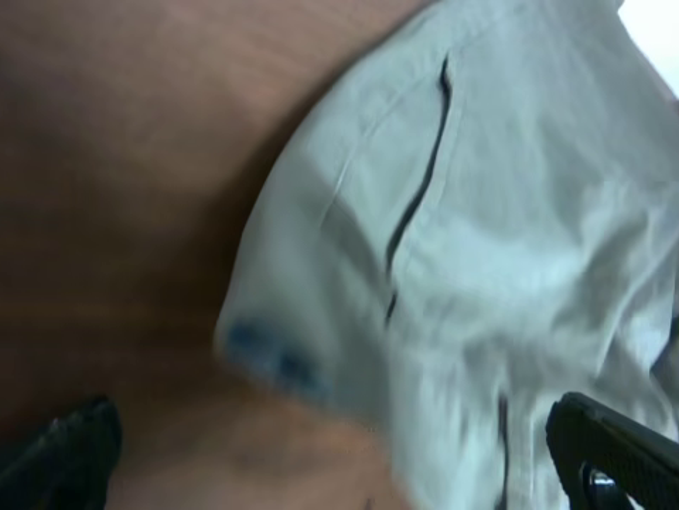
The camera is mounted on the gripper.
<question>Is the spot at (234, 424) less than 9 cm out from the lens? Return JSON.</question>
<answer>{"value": false}</answer>
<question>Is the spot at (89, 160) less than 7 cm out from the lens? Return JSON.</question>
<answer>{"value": false}</answer>
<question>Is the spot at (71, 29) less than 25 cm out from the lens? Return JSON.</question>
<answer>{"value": true}</answer>
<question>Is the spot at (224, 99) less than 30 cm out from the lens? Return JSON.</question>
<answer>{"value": true}</answer>
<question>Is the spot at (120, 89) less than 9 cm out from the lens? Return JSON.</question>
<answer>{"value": false}</answer>
